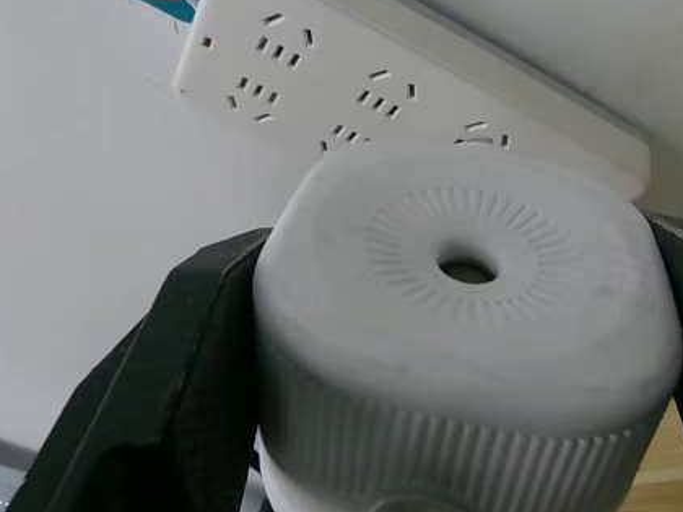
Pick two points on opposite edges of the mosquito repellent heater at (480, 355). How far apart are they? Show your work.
Physical span ≈ 5.0 cm
Edge pixels: (261, 355), (680, 355)
Span in pixels = 680 − 261 = 419 px
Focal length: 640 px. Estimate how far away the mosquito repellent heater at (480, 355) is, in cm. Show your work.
Depth = focal length × physical span ÷ span in pixels = 640 × 5.0 ÷ 419 = 7.6 cm
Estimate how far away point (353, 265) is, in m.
0.083
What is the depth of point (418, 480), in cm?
7.1
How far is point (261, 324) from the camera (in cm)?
7.7
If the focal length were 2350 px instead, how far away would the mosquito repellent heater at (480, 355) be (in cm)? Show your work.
Depth = focal length × physical span ÷ span in pixels = 2350 × 5.0 ÷ 419 = 28.0 cm
